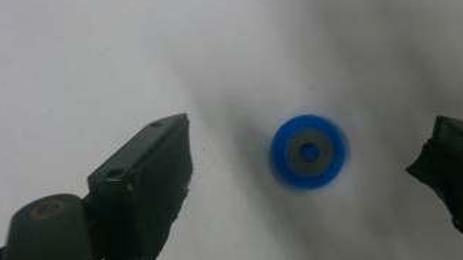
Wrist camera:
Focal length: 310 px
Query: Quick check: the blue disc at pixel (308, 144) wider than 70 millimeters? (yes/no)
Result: no
